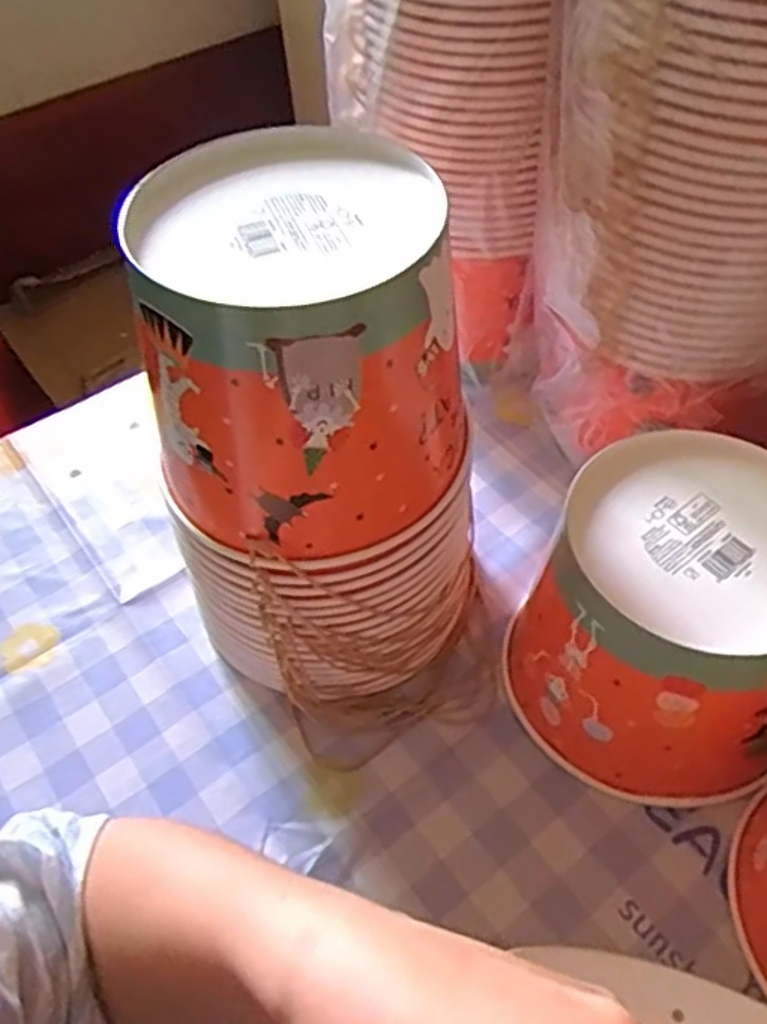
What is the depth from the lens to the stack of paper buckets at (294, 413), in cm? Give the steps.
Edges: (271, 128), (327, 702)
True span across the view ≈ 29.0 cm
Apparent span = √((327 − 271)² + (702 − 128)²) = 577 px
Focal length ≈ 850 px
Distance from the camera = focal length × true span / apparent span = 850 × 29.0 / 577 = 42.7 cm
